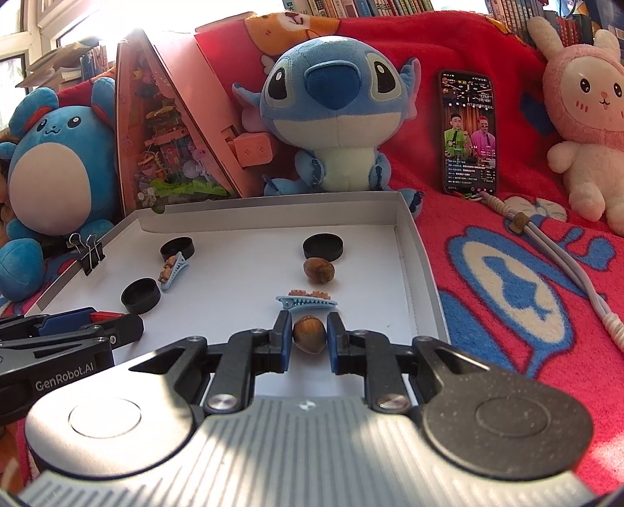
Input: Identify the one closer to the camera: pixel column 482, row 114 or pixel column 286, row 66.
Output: Pixel column 286, row 66.
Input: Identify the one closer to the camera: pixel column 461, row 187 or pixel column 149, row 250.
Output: Pixel column 149, row 250.
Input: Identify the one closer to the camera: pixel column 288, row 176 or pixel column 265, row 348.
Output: Pixel column 265, row 348.
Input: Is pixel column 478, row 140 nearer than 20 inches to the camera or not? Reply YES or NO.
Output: YES.
